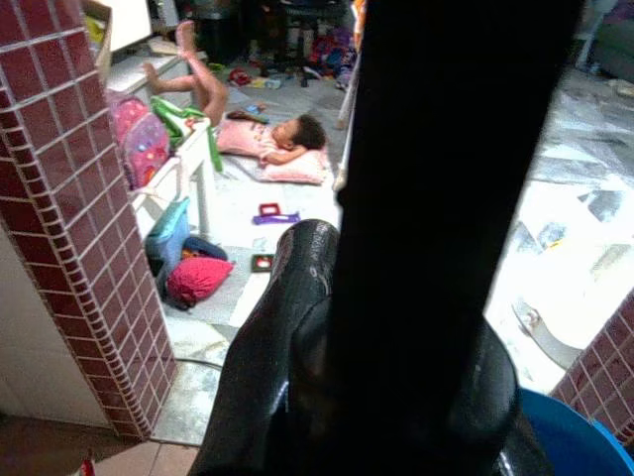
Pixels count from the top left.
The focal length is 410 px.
Query: Let me know whether point (203, 305) is farther from the camera than 70 cm. (yes/no)
Result: Yes
Query: Estimate, in the real 3D scene, the distance from point (203, 305) to point (259, 213). (in cm)
Result: Approximately 42.0 cm
Query: does point (217, 222) exceed 60 cm in distance from the camera
(yes/no)
Result: Yes
Query: Camera-to-point (193, 249) range in cm?
Result: Approximately 114.4 cm
